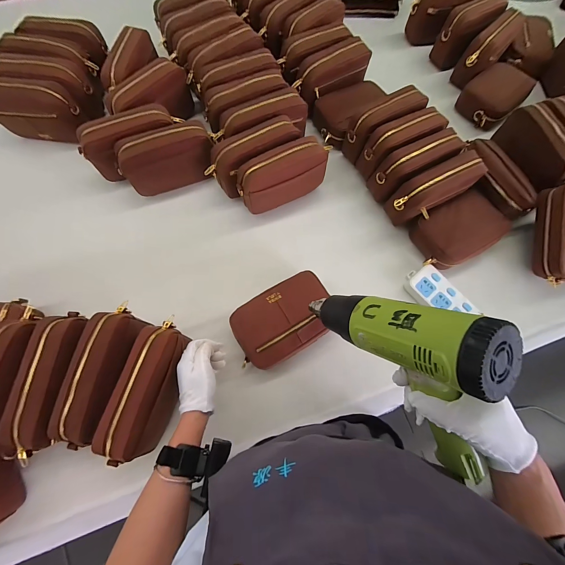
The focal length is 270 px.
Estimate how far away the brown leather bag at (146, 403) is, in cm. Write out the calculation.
Opposite edges: (171, 323), (109, 465)
Physical span: about 25.2 cm
Span in the image = sqrt((171 - 109)^2 + (465 - 323)^2) = 155 px
Depth = focal length * physical span / span in the image = 270 * 25.2 / 155 = 43.9 cm
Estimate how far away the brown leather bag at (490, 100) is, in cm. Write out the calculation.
Opposite edges: (519, 69), (468, 120)
Physical span: about 19.2 cm
Span in the image = sqrt((519 - 468)^2 + (120 - 69)^2) = 72 px
Depth = focal length * physical span / span in the image = 270 * 19.2 / 72 = 72.0 cm
